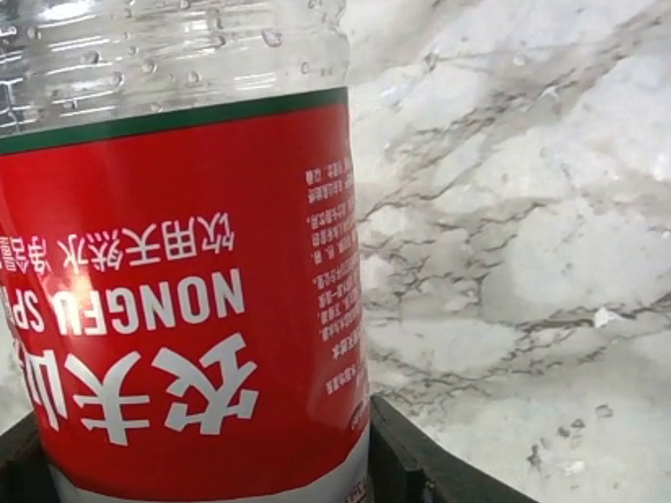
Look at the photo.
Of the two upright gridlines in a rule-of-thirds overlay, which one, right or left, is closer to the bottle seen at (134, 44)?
left
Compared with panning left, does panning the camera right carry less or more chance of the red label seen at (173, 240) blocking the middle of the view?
less
